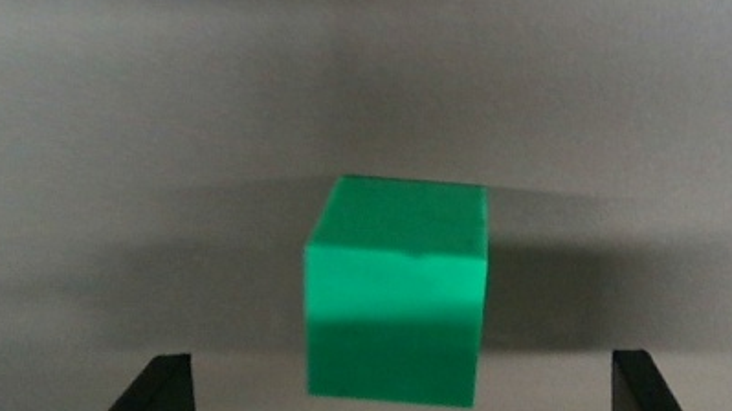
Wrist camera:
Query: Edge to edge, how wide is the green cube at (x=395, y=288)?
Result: 36mm
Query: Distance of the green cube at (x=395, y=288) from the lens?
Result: 141mm
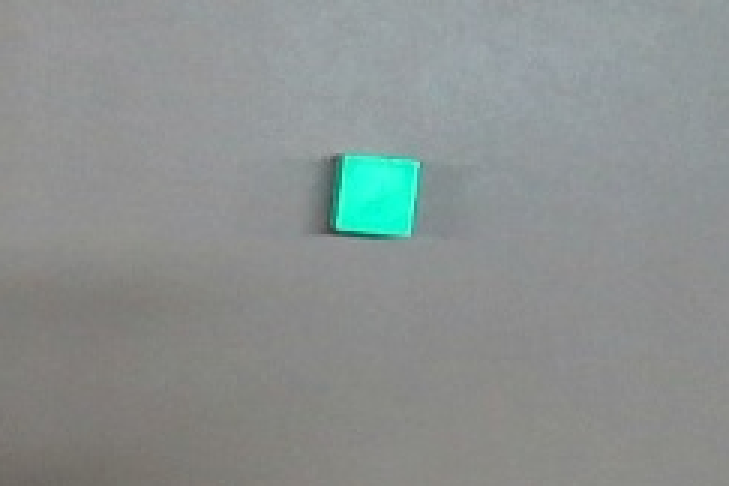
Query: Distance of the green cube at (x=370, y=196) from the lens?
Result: 540mm
